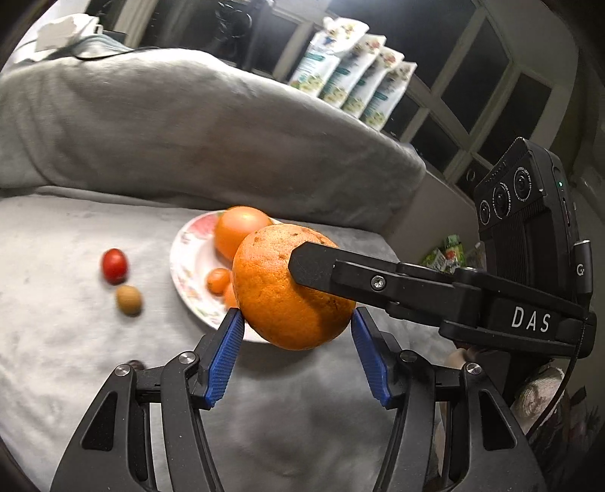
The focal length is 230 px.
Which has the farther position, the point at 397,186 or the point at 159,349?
the point at 397,186

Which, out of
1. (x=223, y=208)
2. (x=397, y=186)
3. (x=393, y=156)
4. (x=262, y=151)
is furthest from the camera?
(x=397, y=186)

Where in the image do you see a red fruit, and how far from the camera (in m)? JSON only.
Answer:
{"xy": [114, 266], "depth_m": 0.167}

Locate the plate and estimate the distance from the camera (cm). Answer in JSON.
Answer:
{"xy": [185, 261], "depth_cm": 21.1}

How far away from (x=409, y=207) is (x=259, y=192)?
372 millimetres

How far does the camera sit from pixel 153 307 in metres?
0.183

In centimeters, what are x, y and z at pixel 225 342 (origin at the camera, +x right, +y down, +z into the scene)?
(-3.0, 3.7, 8.7)

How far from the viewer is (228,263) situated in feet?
0.851

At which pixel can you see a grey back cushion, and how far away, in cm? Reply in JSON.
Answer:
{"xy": [189, 125], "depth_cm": 22.0}

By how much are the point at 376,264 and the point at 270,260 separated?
4.8cm

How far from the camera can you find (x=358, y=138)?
0.325m

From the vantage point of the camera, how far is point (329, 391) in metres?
0.195

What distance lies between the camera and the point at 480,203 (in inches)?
5.34

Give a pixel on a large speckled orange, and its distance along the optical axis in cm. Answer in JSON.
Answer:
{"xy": [280, 288], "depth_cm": 10.3}

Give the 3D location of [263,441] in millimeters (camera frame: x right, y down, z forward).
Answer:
(-27, 150, 137)

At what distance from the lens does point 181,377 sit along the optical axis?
62 mm

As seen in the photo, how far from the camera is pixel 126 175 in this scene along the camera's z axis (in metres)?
0.229

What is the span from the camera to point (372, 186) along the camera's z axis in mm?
408

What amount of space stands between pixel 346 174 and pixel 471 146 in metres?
1.896

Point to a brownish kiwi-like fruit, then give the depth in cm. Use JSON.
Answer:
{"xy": [129, 300], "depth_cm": 15.8}

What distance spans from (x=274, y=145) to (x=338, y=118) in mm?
103

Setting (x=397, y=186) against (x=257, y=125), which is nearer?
(x=257, y=125)
